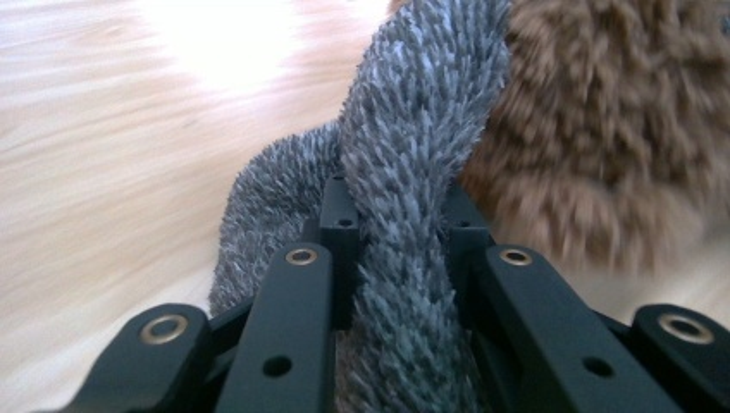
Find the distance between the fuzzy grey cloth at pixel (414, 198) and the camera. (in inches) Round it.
It's roughly 3 in from the lens.
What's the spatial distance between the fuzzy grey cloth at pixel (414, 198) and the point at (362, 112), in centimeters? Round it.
Roughly 3 cm in a straight line.
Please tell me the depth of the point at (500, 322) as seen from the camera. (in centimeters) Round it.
Around 7 cm.
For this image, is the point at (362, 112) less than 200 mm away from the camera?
yes
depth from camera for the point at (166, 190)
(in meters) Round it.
It's 0.17 m away.
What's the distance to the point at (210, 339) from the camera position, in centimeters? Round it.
Estimated at 6 cm.
